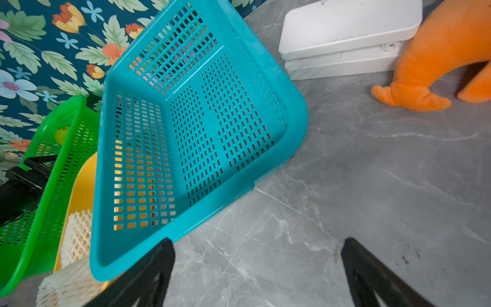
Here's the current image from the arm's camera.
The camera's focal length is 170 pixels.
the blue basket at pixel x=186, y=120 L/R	left
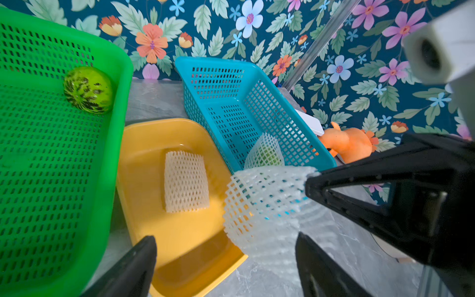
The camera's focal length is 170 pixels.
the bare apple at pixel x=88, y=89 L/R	left
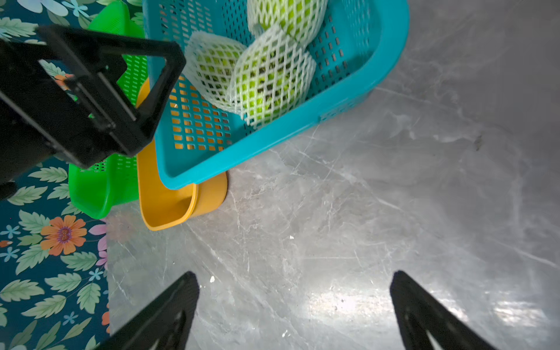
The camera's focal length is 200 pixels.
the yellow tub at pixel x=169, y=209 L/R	left
